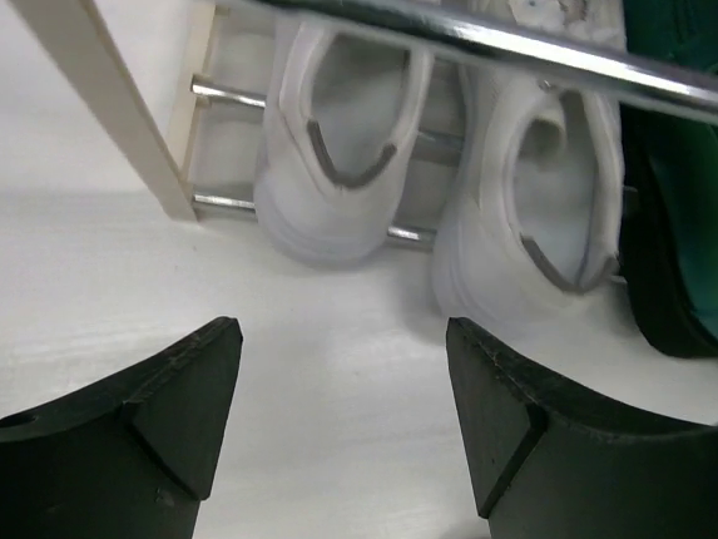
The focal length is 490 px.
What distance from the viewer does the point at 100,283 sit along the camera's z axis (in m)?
0.25

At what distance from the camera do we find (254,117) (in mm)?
282

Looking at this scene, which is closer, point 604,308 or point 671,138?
point 671,138

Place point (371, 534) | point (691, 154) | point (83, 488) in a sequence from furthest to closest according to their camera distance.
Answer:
point (371, 534) → point (691, 154) → point (83, 488)

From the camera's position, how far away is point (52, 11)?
0.11 meters

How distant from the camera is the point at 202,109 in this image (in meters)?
0.28

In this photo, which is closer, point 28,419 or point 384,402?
point 28,419

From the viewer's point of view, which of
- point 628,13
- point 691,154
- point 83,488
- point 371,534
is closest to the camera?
point 83,488

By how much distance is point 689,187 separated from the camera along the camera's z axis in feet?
0.78

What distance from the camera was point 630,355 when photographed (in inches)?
11.97

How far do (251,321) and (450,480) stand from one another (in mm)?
141

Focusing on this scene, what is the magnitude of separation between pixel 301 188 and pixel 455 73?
17.0 centimetres

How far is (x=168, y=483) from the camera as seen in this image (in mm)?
95

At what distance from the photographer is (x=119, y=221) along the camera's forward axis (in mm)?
260

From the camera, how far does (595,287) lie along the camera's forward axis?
0.18 meters

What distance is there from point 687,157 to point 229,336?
0.23 meters

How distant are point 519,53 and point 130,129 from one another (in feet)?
0.41

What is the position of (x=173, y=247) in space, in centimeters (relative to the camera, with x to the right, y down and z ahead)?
(-10.0, -1.2, 26.3)

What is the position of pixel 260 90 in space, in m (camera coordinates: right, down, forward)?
(-0.058, -0.104, 0.286)

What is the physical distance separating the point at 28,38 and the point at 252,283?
18.2 centimetres

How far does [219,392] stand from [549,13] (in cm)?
21.3

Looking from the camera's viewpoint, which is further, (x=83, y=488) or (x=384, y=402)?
(x=384, y=402)

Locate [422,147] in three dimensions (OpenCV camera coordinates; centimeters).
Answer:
(3.8, -7.3, 29.2)
